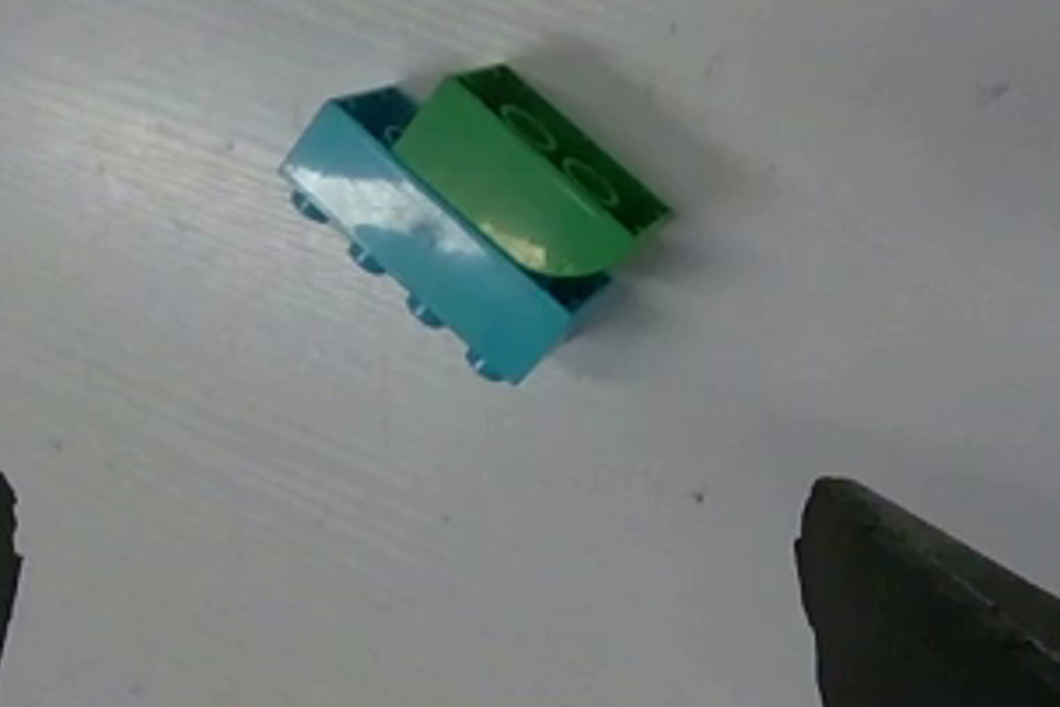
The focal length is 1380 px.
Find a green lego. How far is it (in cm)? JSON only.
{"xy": [488, 138], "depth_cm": 25.3}
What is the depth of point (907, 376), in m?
0.267
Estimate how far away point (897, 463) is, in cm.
27.3
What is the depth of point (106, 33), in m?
0.313
